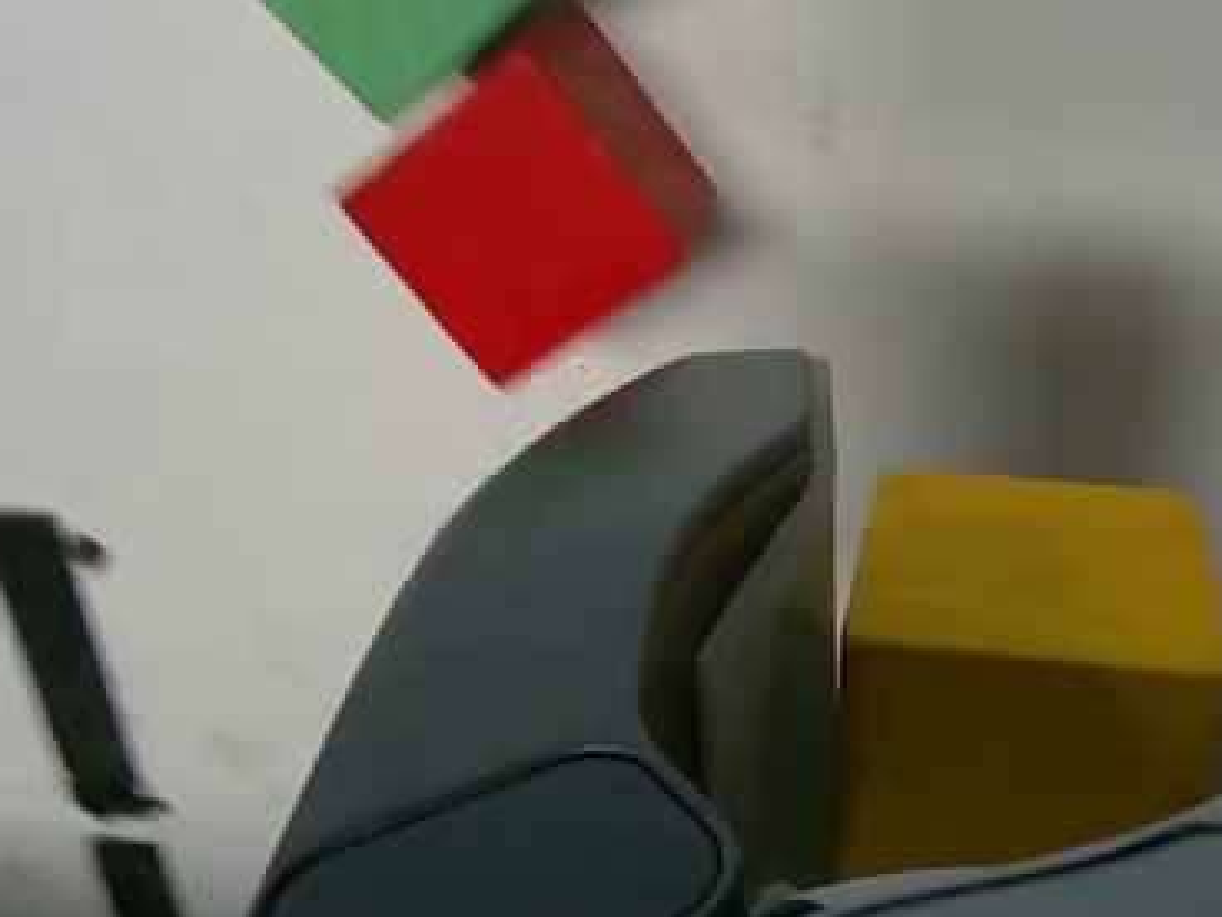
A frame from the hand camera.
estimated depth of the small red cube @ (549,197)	19.8 centimeters
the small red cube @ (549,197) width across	5.0 centimeters
